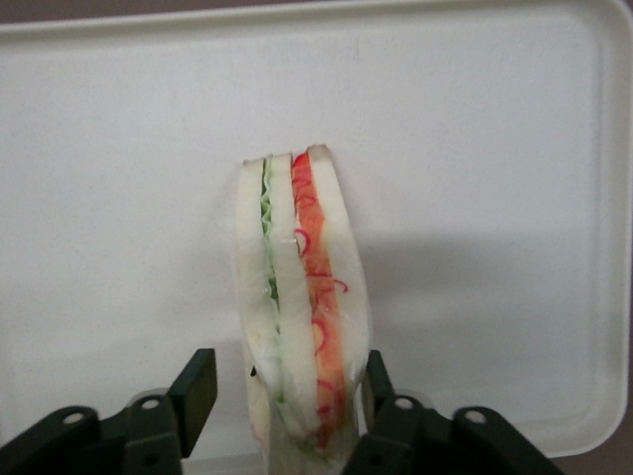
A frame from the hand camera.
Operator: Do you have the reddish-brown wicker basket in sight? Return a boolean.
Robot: False
Operator: Check whether the camera can see a sandwich. Return a boolean.
Robot: True
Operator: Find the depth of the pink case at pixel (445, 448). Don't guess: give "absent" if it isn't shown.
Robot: absent
